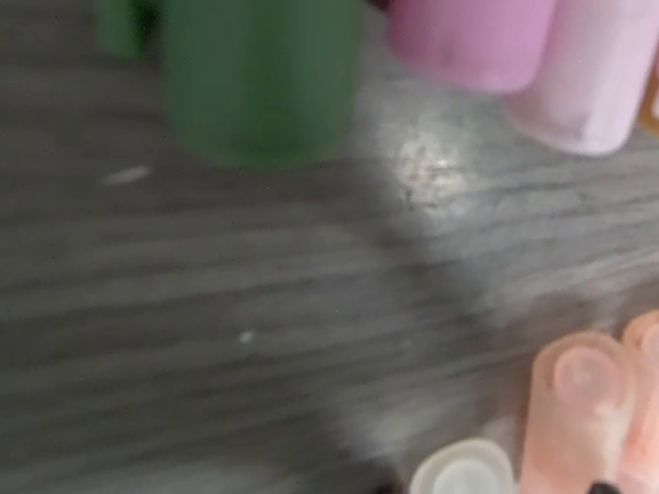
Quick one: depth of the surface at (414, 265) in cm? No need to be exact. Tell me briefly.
It's about 7 centimeters away.
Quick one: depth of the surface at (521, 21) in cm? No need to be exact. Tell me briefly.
It's about 4 centimeters away.
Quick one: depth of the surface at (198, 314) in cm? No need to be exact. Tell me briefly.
It's about 7 centimeters away.
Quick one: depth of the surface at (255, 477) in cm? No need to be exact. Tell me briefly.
It's about 9 centimeters away.
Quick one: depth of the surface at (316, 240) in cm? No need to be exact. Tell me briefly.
It's about 7 centimeters away.
